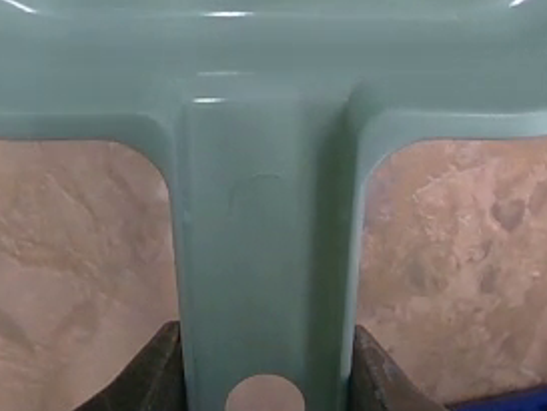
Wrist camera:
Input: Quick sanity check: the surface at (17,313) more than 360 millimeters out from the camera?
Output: Nope.
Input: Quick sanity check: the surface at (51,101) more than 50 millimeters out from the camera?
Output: Yep.
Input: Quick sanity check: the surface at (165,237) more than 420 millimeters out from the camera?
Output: Nope.
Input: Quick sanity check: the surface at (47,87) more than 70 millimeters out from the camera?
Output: Yep.
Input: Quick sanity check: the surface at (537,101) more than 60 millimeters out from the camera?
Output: Yep.
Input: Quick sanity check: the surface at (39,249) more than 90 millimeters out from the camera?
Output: Yep.
